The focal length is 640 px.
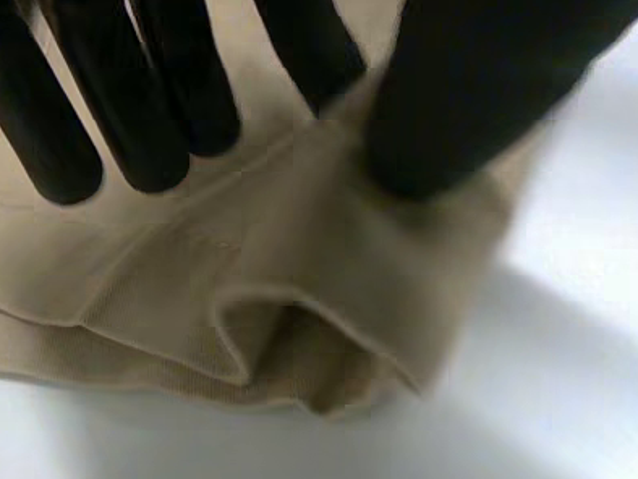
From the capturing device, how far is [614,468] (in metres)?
0.13

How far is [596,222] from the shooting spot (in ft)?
0.50

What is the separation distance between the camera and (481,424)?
0.13 m

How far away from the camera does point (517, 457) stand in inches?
5.12

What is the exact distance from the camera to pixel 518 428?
0.13 m
